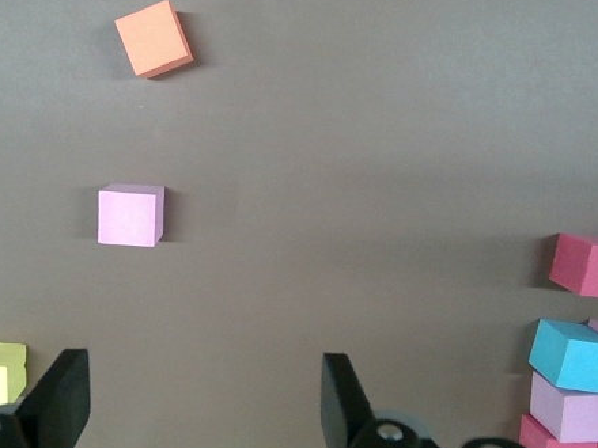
How broad is the pink block seen at (129, 207) in cm? A rough figure will do.
Answer:
7
I need the width of the orange block seen at (156, 46). Answer in cm. A rough figure will do.
Answer:
6
Give me the range from the camera to the pink block seen at (129, 207). Answer in cm. A rough figure will do.
Answer:
58
